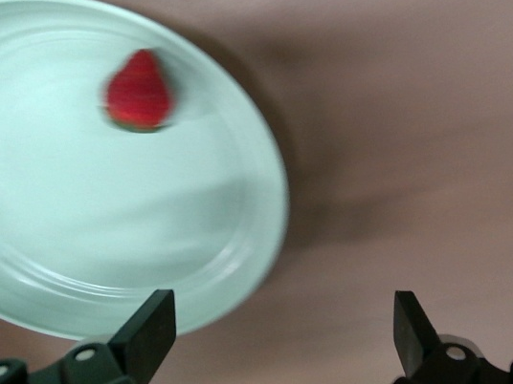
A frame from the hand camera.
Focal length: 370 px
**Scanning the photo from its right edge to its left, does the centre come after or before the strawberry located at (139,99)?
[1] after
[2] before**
2

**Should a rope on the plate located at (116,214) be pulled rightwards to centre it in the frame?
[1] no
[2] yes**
2

